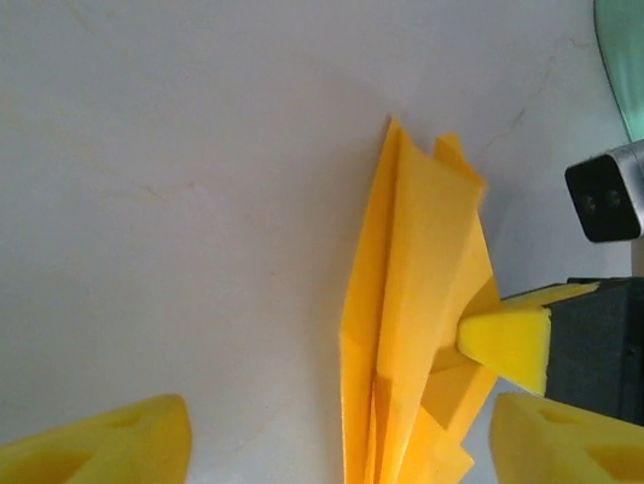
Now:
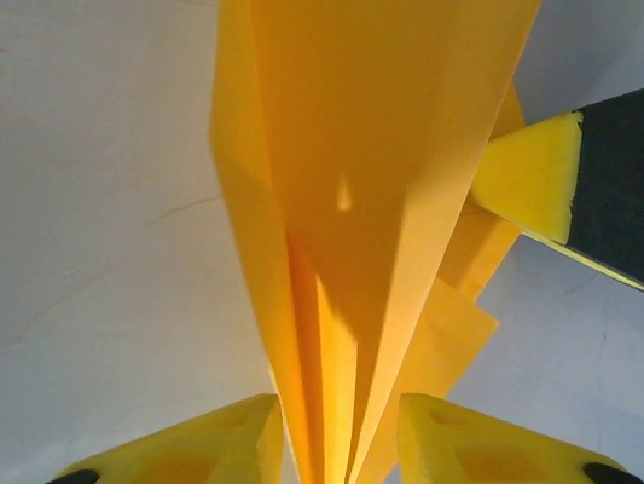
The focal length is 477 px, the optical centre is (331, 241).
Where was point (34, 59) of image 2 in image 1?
[283, 277]
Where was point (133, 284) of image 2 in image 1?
[304, 403]
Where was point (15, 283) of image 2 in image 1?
[254, 404]
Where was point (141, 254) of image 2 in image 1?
[310, 385]
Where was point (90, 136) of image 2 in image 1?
[298, 317]
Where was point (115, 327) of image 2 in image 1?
[292, 430]
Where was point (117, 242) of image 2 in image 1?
[301, 378]
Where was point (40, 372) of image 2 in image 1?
[256, 458]
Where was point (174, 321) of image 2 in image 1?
[318, 425]
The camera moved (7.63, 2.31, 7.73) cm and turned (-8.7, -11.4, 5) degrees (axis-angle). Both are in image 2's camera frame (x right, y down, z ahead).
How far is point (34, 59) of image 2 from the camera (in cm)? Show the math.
Same point in image 1: (283, 277)
Lens distortion: small
With the camera's turn undone = (283, 277) rotated by (8.7, 11.4, -5) degrees = (378, 204)
Disparity in x = 378 - 34 = 344 px
Pixels from centre = 378 - 331 = 47 px
Depth = (focal length * move right - pixels from centre * move ahead) / disparity = (477 * 7.63 - 47 * 7.73) / 344 = (3639.51 - 363.31) / 344 = 3276.2 / 344 = 9.5 cm
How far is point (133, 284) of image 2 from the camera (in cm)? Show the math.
Same point in image 1: (304, 403)
Lens distortion: small
With the camera's turn undone = (304, 403) rotated by (8.7, 11.4, -5) degrees = (409, 324)
Disparity in x = 409 - 133 = 276 px
Pixels from centre = 409 - 331 = 78 px
Depth = (focal length * move right - pixels from centre * move ahead) / disparity = (477 * 7.63 - 78 * 7.73) / 276 = (3639.51 - 602.94) / 276 = 3036.57 / 276 = 11.0 cm
